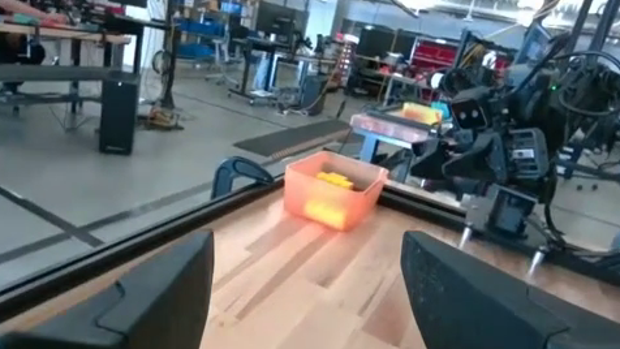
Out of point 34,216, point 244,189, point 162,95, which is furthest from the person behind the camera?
point 162,95

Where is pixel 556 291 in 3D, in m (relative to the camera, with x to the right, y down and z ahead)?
(0.330, 0.157, 0.588)

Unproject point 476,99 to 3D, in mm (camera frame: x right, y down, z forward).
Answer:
(226, -103, 597)

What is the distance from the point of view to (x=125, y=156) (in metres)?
3.29

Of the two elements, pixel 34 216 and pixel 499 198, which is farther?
pixel 34 216

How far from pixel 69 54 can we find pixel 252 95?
8.297ft

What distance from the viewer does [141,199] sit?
8.590 feet

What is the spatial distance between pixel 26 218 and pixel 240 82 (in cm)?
403.9

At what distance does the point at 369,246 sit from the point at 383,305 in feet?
0.45

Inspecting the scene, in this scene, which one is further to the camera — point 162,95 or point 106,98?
point 162,95

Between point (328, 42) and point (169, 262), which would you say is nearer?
point (169, 262)

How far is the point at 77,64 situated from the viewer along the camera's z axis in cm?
357.9

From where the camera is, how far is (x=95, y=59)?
3827mm

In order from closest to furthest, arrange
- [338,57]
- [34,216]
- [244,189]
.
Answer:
[244,189], [34,216], [338,57]

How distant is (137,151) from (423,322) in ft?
12.04

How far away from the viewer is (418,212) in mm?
754

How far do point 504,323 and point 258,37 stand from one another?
5.49m

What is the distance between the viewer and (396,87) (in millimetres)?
5058

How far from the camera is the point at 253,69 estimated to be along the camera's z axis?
587.0 centimetres

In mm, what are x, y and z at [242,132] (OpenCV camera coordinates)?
(-760, -475, 4713)

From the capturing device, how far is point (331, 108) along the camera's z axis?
5.43 meters

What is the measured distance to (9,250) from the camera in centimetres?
181.1

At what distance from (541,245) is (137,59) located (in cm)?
386.3
